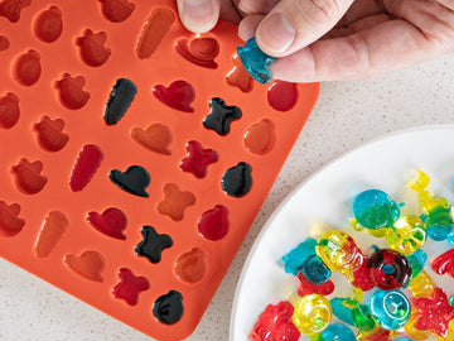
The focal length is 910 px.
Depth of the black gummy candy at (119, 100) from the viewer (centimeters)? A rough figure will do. 41 centimeters
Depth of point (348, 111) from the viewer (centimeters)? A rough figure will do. 43 centimeters
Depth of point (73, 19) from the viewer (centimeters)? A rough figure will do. 41 centimeters
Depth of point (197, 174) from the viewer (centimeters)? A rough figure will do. 41 centimeters
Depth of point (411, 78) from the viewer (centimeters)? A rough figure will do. 44 centimeters
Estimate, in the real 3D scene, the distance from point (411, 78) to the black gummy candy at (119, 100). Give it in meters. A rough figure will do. 0.14 meters
